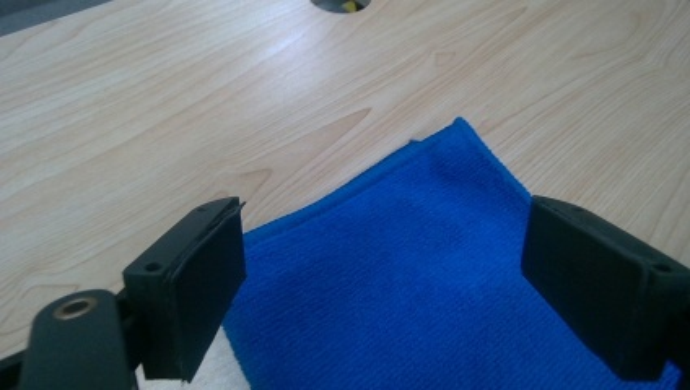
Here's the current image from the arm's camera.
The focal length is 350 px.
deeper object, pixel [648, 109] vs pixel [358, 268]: Pixel [648, 109]
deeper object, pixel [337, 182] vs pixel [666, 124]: Pixel [666, 124]
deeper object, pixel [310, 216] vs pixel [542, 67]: Pixel [542, 67]
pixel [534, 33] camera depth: 26.5 cm
